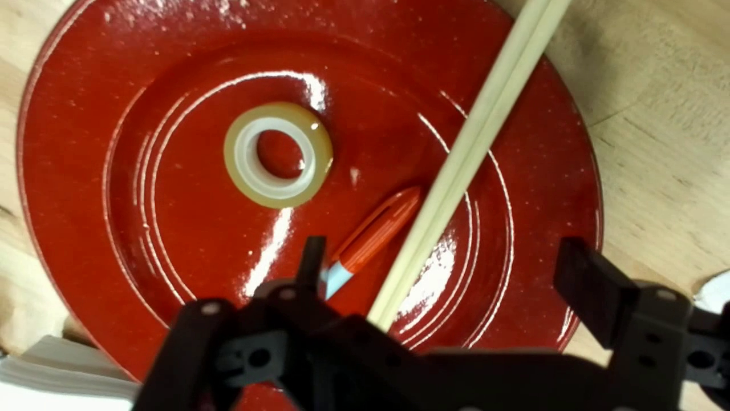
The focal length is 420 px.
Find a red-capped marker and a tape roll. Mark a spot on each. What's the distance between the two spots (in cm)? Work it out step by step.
Red-capped marker: at (379, 232), depth ≈ 19.0 cm
Tape roll: at (316, 160), depth ≈ 17.9 cm
Gap across the image ≈ 4.2 cm
Depth gap = 19.0 − 17.9 = 1.1 cm
Distance = √(gap across the image² + depth gap²) = √(4.2² + 1.1²) = 4.3 cm
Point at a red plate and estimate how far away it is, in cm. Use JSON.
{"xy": [74, 148], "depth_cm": 18.9}
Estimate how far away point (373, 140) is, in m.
0.180
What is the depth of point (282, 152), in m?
0.189
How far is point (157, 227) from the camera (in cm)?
21.3
